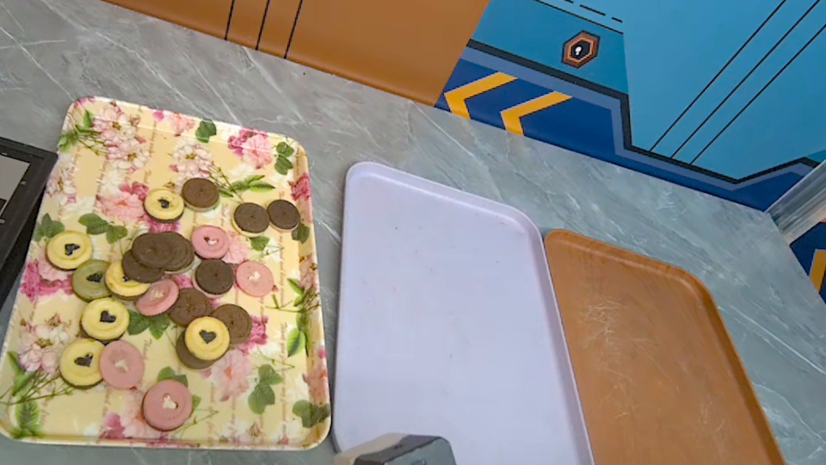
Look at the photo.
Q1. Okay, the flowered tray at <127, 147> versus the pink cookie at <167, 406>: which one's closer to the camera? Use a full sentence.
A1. Out of the flowered tray at <127, 147> and the pink cookie at <167, 406>, closest to the camera is the pink cookie.

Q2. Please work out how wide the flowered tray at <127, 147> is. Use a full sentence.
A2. The flowered tray at <127, 147> measures 0.214 m across.

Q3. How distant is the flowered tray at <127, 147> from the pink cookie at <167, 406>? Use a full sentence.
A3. Taking depth into account, the pink cookie at <167, 406> and the flowered tray at <127, 147> are 0.231 m apart.

